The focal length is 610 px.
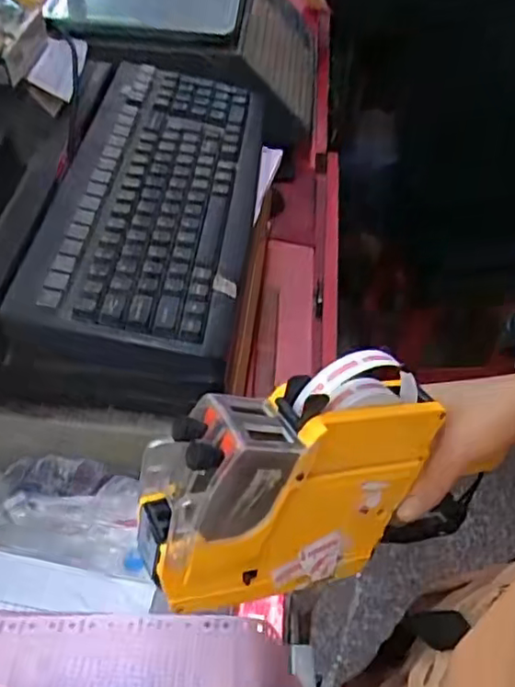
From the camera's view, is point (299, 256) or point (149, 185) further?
point (299, 256)

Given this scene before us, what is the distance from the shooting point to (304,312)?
88.6 cm

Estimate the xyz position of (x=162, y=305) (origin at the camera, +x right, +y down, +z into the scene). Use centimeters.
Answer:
(-7.0, -2.8, 46.0)

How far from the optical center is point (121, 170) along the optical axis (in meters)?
0.549

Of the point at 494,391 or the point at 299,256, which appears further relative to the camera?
the point at 299,256

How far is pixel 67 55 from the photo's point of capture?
1.947ft

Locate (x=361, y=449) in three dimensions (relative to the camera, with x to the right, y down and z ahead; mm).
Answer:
(57, 58, 331)

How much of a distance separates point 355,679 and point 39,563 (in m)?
0.361

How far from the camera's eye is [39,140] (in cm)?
53.2

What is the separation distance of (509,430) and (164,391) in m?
0.248

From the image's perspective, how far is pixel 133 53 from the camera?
0.822 m

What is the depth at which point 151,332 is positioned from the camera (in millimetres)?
446

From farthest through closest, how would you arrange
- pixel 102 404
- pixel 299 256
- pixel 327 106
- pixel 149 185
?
pixel 327 106 > pixel 299 256 > pixel 149 185 > pixel 102 404

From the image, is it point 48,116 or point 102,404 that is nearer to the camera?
point 102,404

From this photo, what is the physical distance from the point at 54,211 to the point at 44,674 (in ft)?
1.097

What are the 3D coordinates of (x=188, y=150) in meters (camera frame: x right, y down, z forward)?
(-0.065, -0.180, 0.588)

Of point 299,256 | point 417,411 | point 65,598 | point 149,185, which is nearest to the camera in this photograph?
point 417,411

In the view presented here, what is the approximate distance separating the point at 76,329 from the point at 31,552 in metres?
0.180

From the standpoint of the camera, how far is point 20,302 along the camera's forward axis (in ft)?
1.397

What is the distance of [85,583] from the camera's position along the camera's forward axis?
1.420 ft

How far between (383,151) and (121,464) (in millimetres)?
996

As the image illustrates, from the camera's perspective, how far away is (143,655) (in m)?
0.389

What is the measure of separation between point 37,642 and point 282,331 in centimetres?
58.2
